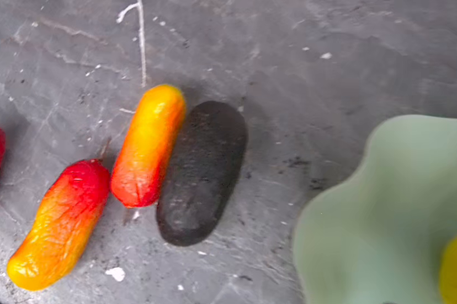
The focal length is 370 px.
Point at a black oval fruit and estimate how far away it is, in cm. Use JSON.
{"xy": [212, 140], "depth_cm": 23.5}
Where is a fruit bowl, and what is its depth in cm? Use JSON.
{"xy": [447, 176], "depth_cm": 23.8}
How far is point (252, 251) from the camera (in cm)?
26.0
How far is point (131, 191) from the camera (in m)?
0.240
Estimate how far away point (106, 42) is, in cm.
29.2
